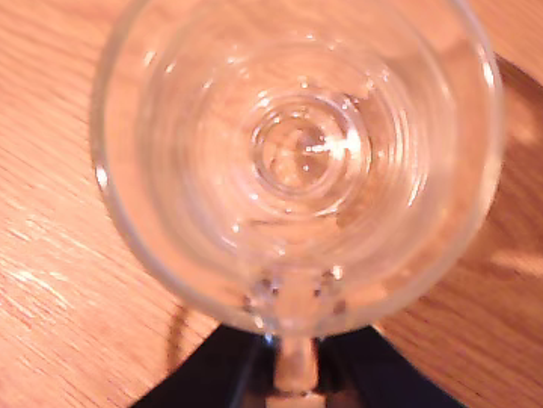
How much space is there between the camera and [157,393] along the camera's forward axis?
9.3cm

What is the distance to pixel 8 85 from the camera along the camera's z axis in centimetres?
23.1

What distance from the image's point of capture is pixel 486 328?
22.7 centimetres

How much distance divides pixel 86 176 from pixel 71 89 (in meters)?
0.030

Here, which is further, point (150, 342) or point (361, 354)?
point (150, 342)

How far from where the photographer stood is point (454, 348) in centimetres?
22.7

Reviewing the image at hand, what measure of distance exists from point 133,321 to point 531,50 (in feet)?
0.530

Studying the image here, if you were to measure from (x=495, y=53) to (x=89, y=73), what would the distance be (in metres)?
0.138

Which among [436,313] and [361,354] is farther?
[436,313]

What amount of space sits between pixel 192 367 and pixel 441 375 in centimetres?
14.7

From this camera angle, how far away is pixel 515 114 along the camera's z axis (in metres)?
0.230

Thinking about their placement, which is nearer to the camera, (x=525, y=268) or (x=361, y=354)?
(x=361, y=354)

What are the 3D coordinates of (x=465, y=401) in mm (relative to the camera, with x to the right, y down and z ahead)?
(63, 63, 226)

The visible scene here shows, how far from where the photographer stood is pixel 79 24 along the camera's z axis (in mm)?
232

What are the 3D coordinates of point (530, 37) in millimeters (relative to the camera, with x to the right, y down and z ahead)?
(88, -57, 231)

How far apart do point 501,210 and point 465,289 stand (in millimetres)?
29

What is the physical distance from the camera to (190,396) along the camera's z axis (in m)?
0.091

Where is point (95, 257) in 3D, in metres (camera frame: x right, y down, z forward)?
(-0.058, 0.018, 0.229)

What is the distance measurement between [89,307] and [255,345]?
13.4 centimetres

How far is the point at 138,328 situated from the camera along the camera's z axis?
0.228 m

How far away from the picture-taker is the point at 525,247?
8.97 inches
